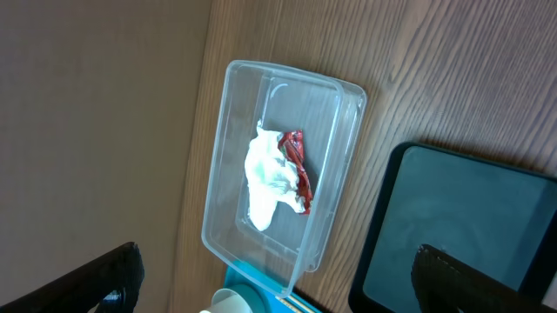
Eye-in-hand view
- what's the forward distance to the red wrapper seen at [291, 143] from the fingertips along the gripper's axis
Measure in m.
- 0.361 m
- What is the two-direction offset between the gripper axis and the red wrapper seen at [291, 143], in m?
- Right 0.022 m, then down 0.105 m
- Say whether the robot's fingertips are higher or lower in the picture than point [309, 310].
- Higher
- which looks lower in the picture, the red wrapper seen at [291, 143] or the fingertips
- The fingertips
